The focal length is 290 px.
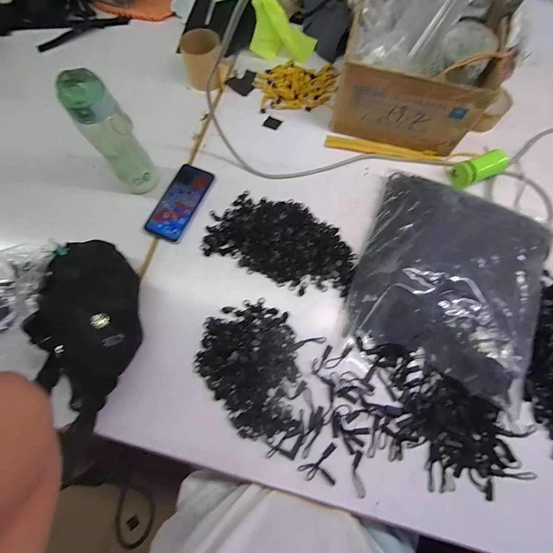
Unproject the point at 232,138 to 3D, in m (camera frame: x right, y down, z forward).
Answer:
(-0.093, -0.293, 0.613)

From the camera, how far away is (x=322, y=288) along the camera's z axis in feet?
1.675

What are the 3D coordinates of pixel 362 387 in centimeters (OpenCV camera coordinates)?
(13.5, 17.4, 45.3)

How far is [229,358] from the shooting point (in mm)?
454

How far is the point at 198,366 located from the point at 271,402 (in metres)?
0.128

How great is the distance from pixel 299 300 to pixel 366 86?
396 mm

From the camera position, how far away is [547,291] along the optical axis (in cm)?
50.5

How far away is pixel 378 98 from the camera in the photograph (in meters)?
0.524

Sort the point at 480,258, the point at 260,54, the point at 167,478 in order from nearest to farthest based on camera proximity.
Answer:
the point at 480,258, the point at 167,478, the point at 260,54

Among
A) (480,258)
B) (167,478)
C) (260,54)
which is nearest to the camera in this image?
(480,258)

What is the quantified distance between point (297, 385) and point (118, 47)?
2.926ft

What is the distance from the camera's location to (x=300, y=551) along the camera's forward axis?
31.9 cm

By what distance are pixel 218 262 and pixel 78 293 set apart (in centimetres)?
21.9

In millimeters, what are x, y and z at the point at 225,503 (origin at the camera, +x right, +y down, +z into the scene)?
(-65, 289, 368)

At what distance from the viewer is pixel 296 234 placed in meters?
0.517

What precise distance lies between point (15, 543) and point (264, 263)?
1.347 ft

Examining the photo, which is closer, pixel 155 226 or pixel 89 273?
pixel 89 273

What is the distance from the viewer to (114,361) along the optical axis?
422 mm

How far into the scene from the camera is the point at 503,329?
1.381ft

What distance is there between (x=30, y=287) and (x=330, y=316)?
18.73 inches

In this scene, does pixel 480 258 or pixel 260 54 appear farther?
pixel 260 54

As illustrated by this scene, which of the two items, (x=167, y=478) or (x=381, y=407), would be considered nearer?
(x=381, y=407)

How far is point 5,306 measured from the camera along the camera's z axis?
48.5 cm
